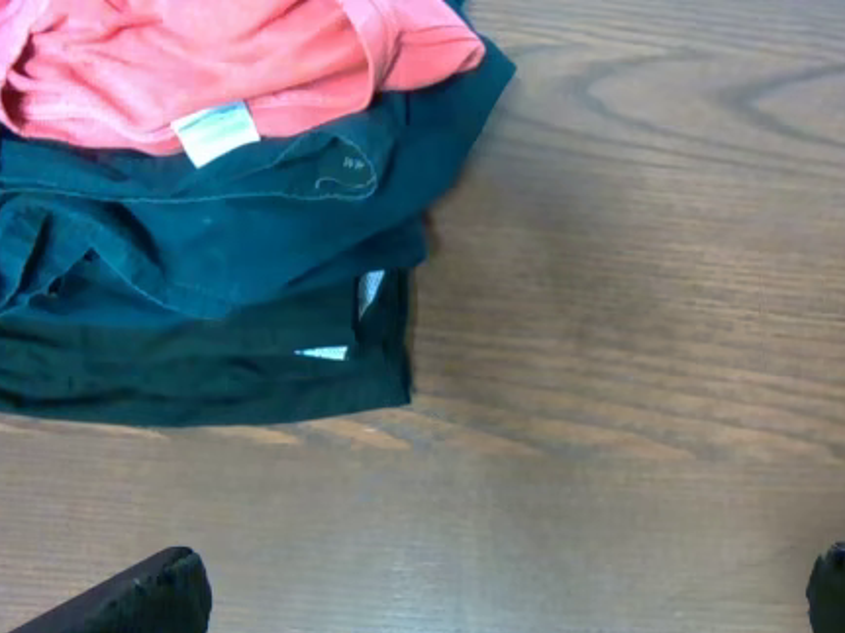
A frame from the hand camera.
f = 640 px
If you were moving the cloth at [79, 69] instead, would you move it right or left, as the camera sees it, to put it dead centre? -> Right.
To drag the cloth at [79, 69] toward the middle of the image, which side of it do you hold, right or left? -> Right.
